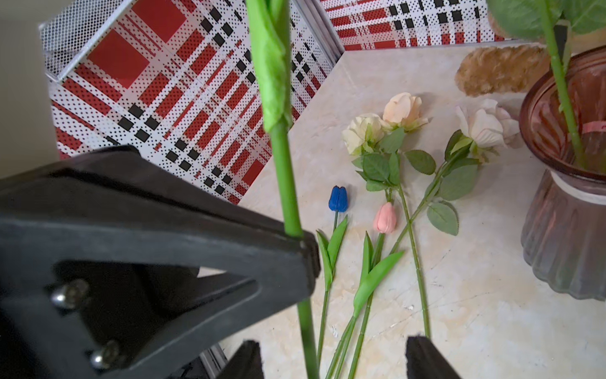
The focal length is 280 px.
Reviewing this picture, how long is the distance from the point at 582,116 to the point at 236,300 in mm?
249

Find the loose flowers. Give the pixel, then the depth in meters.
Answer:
(385, 217), 0.418 meters

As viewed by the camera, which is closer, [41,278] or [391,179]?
[41,278]

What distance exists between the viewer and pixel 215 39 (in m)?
0.66

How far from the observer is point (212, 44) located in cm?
66.1

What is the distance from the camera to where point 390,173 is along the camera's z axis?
17.95 inches

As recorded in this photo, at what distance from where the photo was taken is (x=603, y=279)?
0.21 metres

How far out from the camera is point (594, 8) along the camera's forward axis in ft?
0.45

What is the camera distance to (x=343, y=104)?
681mm

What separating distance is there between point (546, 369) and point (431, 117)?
0.38 metres

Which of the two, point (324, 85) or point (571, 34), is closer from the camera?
point (571, 34)

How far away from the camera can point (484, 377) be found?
0.28 meters

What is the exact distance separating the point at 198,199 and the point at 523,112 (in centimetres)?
20.7

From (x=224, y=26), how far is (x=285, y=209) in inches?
27.69

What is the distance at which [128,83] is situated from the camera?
0.59 metres

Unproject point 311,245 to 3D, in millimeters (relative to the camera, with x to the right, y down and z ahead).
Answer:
(3, 16, 83)

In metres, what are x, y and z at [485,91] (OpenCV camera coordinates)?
(0.268, -0.134, 0.391)

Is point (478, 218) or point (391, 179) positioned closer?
point (478, 218)
